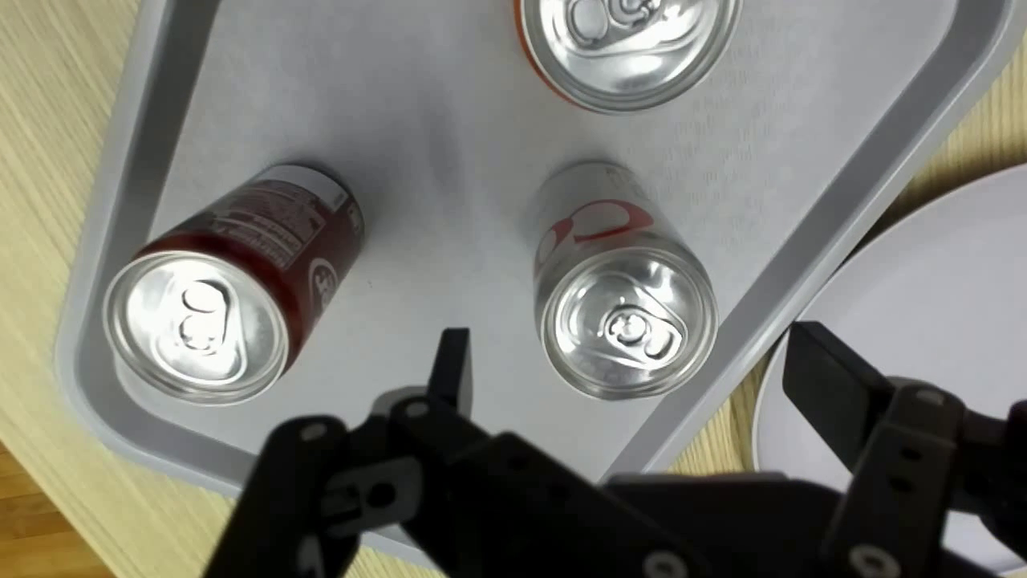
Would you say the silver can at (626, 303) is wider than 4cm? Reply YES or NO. YES
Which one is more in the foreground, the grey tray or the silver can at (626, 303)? The nearer one is the silver can.
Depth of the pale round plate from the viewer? The depth is 29.3cm.
